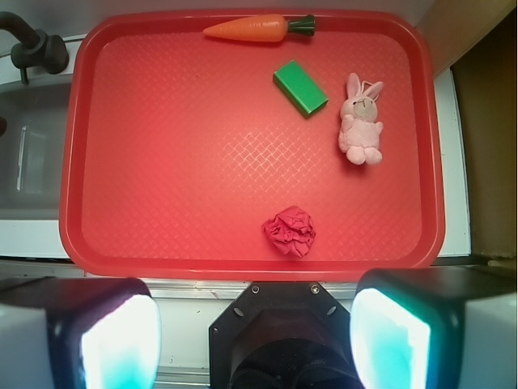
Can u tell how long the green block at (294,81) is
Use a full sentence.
The overall length of the green block at (294,81) works out to 0.066 m.

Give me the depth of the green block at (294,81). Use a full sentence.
The green block at (294,81) lies at roughly 0.311 m from the camera.

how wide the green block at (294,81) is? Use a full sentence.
The true width of the green block at (294,81) is 0.035 m.

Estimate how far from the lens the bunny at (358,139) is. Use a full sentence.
The distance between the camera and the bunny at (358,139) comes out to 0.288 m.

